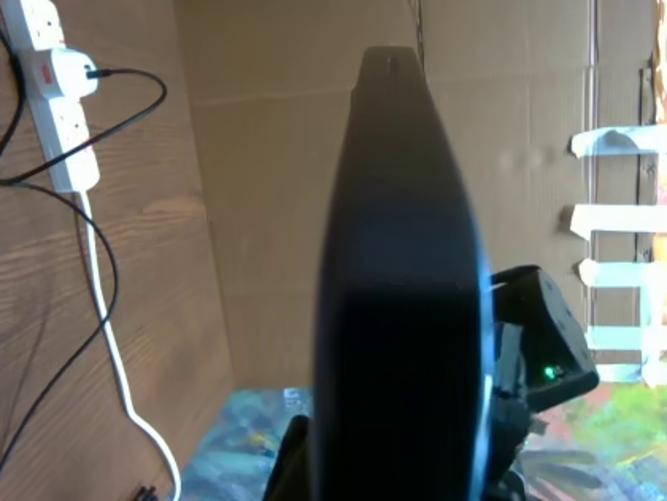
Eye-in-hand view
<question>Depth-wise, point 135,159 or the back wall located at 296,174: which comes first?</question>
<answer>Point 135,159 is nearer.</answer>
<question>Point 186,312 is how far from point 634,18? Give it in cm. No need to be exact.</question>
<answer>My estimate is 94 centimetres.</answer>
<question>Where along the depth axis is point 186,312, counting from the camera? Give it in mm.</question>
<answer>Approximately 907 millimetres.</answer>
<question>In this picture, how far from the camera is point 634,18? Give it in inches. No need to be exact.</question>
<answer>35 inches.</answer>
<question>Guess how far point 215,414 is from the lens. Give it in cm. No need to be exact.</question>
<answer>Looks like 100 centimetres.</answer>
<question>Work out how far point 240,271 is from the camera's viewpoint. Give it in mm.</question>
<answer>1066 millimetres from the camera.</answer>
